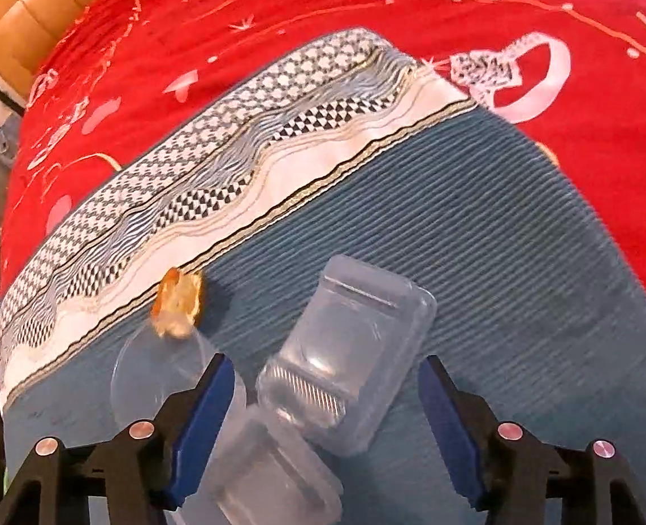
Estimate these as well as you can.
From the camera, how far is the blanket at (521, 274)? A rough figure will do.
15 centimeters
Between the spot at (324, 147) and the spot at (250, 493), which is further from where the shot was taken?
the spot at (324, 147)
In terms of depth, which comes first from the camera: the spot at (404, 168) or the spot at (115, 506)?
the spot at (115, 506)
Looking at this photo, is the spot at (127, 361) or the spot at (214, 379) farther from where the picture was taken?
the spot at (127, 361)
